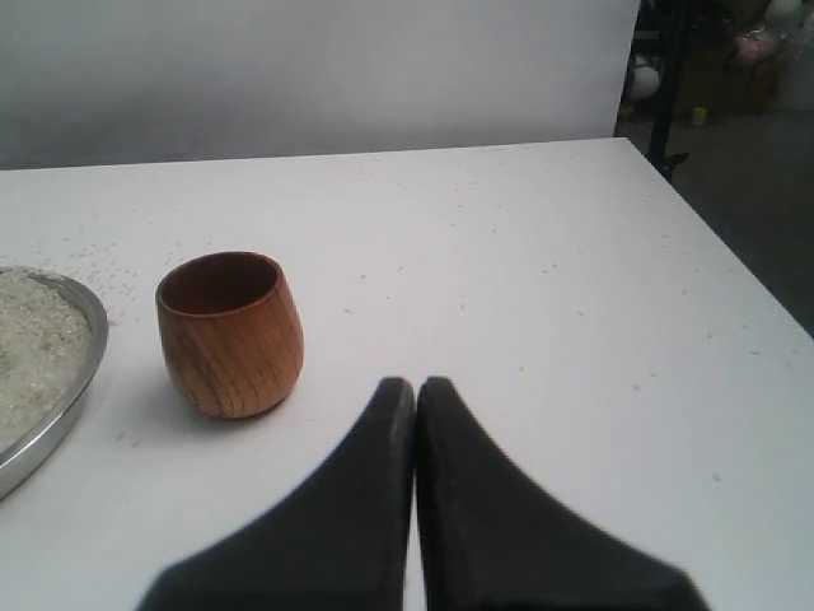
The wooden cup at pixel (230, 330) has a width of 7.2 centimetres.
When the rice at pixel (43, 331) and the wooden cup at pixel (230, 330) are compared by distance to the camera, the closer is the wooden cup.
